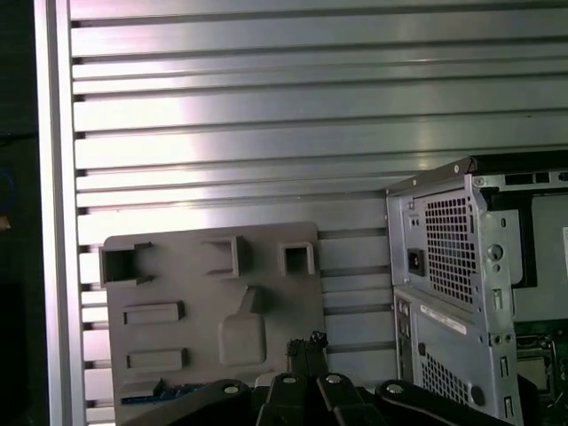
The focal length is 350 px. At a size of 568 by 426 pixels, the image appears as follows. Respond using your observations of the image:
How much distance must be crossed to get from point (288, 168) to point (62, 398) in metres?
0.333

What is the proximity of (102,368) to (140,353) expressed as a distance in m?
0.051

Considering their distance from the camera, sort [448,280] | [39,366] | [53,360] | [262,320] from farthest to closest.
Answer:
[39,366] → [53,360] → [448,280] → [262,320]

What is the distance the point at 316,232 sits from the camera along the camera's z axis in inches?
14.27

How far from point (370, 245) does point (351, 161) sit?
0.297 ft

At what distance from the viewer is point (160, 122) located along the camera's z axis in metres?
0.368

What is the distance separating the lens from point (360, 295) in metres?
0.367

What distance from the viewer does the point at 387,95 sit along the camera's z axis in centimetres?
37.3

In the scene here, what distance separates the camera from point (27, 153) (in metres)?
1.169

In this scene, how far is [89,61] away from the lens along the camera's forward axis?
371 mm

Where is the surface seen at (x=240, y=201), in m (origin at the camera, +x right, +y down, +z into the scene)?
(-0.044, -0.017, 0.368)

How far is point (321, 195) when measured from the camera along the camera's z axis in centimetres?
36.9

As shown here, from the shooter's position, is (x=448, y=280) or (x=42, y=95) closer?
(x=448, y=280)

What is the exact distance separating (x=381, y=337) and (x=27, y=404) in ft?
4.312

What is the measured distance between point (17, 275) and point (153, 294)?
43.46 inches

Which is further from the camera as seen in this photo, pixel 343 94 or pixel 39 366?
pixel 39 366

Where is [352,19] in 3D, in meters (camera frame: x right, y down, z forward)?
(0.075, -0.213, 0.374)

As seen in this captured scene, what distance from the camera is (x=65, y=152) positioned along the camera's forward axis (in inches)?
14.34

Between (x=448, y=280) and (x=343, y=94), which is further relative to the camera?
(x=343, y=94)

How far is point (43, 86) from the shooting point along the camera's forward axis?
0.366 m

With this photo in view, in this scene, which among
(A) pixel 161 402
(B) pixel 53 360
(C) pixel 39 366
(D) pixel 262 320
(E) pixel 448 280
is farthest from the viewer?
(C) pixel 39 366

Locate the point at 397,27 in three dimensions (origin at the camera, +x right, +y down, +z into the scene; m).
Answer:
(0.123, -0.205, 0.375)

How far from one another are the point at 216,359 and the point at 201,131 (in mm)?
235
